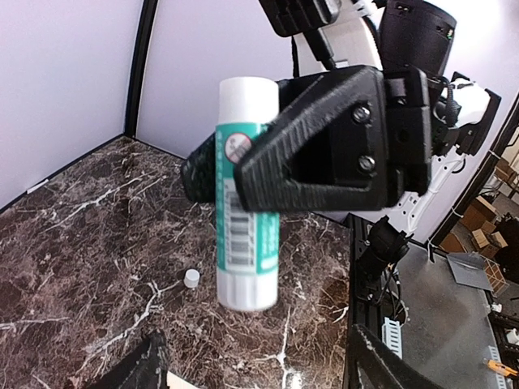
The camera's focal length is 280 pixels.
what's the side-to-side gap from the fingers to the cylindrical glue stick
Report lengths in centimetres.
left: 0.4 centimeters
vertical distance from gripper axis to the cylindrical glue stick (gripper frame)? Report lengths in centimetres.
up: 4.1 centimeters
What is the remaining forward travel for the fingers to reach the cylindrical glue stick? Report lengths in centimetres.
1.0 centimeters
